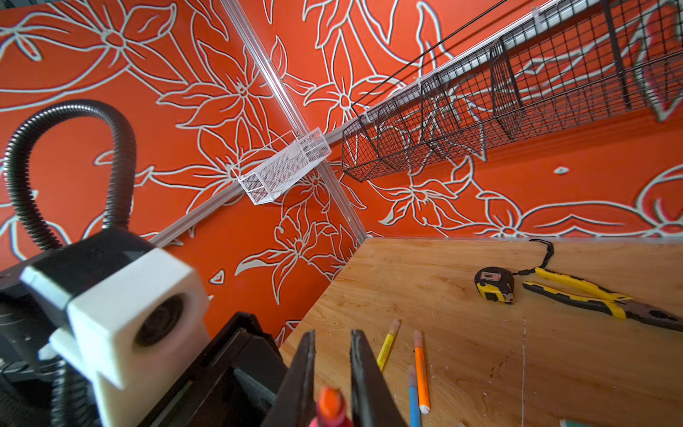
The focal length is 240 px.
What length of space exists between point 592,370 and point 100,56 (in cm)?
106.7

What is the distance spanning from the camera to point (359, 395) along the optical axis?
63 millimetres

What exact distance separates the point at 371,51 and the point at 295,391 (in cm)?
63.3

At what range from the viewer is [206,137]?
0.68 meters

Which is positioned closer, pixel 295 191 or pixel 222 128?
pixel 222 128

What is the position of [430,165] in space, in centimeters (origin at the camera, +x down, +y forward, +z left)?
(-10.3, 63.2, -25.7)

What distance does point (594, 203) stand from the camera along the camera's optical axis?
45.0cm

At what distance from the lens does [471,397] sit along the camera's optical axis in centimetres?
36.2

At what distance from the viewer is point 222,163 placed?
70.2 cm

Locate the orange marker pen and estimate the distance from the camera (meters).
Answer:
[420, 370], 0.423 meters

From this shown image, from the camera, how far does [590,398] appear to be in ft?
0.98

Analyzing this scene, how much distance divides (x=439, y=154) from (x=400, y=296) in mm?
344

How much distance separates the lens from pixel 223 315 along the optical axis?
0.67 metres

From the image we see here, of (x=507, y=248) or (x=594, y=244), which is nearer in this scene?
(x=594, y=244)

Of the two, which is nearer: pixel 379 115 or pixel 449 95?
pixel 449 95

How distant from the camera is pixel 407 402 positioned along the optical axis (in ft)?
1.32

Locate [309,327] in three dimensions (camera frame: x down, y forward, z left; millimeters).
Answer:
(330, 696, 71)

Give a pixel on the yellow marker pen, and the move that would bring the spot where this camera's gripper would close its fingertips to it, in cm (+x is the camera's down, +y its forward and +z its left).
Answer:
[387, 346], offset (22.3, 40.5, -11.4)

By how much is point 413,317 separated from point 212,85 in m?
0.80
